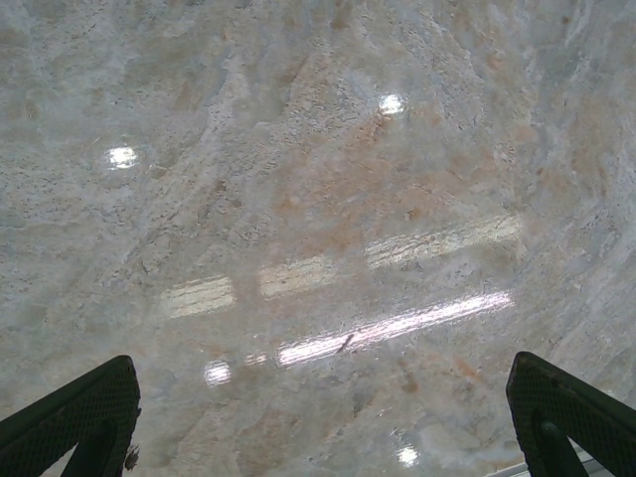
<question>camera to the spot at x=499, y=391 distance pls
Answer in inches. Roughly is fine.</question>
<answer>about 11 in</answer>
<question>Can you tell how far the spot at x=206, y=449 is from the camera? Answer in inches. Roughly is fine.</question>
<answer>about 10 in</answer>
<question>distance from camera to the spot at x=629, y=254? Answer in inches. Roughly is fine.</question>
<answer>about 11 in</answer>
